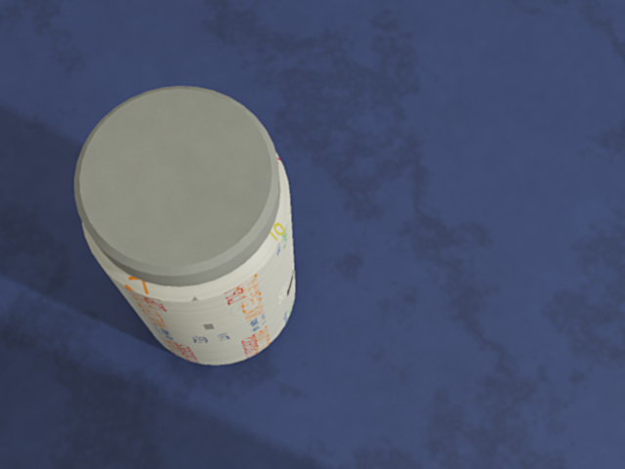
Operator: Tell me the width of the jar in the real world.
Robot: 2 in
Operator: How far back from the lens is the jar?
Robot: 10 in
